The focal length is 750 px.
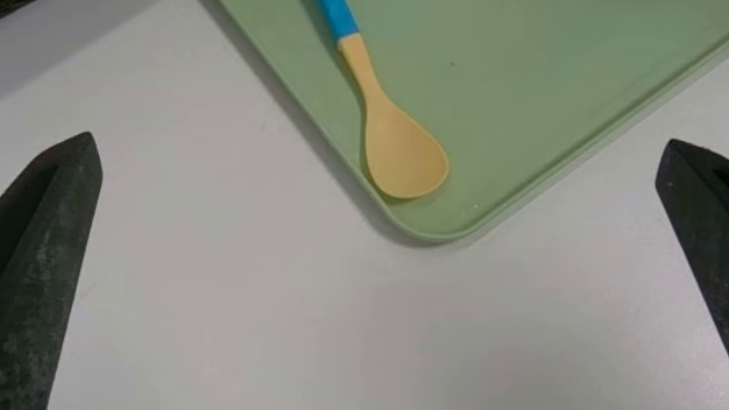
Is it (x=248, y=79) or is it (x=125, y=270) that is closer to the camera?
(x=125, y=270)

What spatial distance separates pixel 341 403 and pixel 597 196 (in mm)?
174

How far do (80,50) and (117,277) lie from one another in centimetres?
14.1

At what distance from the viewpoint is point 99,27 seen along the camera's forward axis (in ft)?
1.434

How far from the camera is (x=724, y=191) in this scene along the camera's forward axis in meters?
0.113

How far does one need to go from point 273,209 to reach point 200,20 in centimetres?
12.7

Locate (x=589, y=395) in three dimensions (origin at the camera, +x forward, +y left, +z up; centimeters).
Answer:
(37.6, -10.9, -9.3)

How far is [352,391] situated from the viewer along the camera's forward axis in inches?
14.67

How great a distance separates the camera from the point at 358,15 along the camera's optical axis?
1.440 ft

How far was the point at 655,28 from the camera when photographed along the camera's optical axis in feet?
1.448

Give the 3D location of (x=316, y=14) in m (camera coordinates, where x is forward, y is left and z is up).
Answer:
(0.439, 0.029, 0.112)

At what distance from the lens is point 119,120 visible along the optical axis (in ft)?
1.368

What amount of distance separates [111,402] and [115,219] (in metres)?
0.095

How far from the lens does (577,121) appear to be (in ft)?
1.380

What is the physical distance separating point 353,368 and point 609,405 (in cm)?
12.6

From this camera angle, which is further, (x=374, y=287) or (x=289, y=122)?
(x=289, y=122)

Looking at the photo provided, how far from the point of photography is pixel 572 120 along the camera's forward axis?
1.380 ft

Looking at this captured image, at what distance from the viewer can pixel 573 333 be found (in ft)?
1.264

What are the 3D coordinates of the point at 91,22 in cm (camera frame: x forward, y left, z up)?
(43.8, 16.4, 10.9)

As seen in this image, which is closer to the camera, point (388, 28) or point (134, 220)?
point (134, 220)

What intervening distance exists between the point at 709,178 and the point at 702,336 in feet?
0.995
